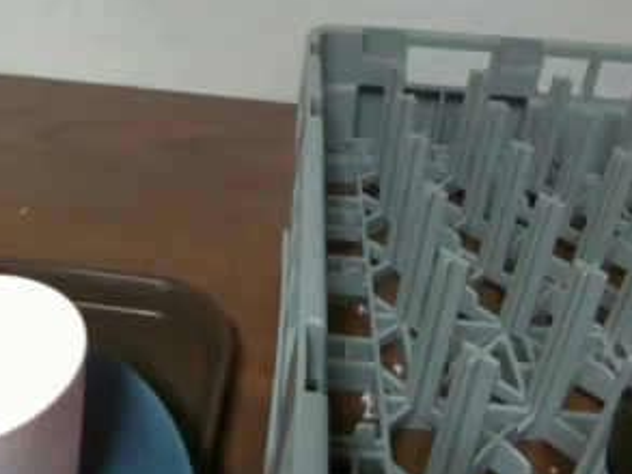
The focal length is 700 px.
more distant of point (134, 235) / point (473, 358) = point (134, 235)
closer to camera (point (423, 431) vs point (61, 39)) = point (423, 431)
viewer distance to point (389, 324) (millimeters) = 355
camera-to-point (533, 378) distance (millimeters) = 315
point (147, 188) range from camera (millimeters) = 468
